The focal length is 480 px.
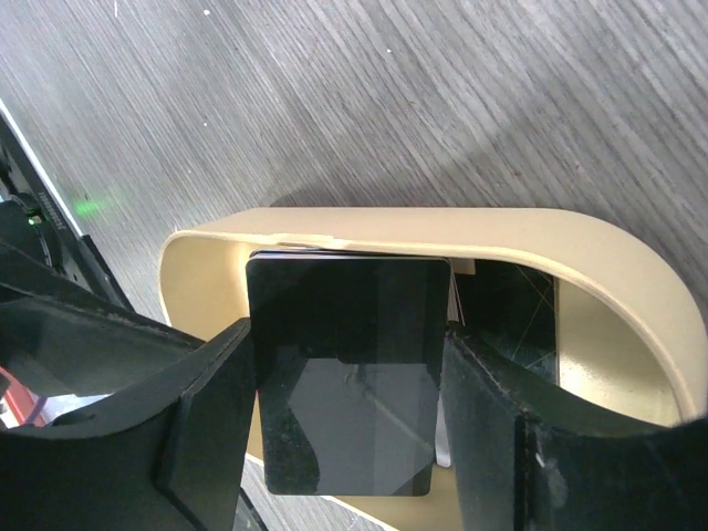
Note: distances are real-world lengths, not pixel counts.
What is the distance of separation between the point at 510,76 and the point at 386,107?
41mm

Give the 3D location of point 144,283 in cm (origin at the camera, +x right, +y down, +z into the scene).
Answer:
(-13.7, 1.2, 31.3)

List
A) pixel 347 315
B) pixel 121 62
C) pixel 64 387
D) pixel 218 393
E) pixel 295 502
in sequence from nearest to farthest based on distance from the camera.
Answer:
pixel 218 393 → pixel 347 315 → pixel 64 387 → pixel 121 62 → pixel 295 502

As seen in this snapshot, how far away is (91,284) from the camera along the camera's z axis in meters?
0.351

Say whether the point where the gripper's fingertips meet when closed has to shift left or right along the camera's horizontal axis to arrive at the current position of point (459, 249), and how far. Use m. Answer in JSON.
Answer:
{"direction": "right", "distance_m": 0.025}

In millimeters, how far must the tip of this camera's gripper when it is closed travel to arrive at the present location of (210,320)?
95

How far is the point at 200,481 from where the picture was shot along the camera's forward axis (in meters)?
0.088

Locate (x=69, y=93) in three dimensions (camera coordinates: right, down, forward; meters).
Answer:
(-0.170, -0.103, 0.286)

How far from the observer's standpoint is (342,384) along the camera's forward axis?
13.9 centimetres

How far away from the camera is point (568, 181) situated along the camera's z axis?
0.412ft

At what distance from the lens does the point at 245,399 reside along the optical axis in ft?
0.399

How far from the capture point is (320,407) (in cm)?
14.2

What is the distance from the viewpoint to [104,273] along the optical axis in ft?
1.146

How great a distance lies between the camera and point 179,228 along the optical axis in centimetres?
25.9

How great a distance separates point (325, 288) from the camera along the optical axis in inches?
5.08

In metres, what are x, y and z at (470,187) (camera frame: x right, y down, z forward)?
(0.035, -0.023, 0.144)

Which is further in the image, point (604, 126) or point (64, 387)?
point (64, 387)

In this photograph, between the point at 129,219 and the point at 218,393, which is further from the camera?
the point at 129,219

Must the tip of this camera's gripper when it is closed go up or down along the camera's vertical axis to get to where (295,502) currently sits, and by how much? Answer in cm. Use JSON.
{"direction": "down", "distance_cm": 12.4}

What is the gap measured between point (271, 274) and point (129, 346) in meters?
0.063

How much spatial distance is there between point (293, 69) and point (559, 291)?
0.117 m

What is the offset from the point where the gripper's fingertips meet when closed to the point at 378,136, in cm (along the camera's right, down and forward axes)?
(1.0, -6.2, 0.9)

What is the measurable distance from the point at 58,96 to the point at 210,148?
0.153m

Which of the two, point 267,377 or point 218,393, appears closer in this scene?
point 218,393

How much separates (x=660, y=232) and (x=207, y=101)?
177 mm

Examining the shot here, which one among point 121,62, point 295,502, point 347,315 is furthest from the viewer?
point 295,502

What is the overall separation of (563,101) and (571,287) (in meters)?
0.048
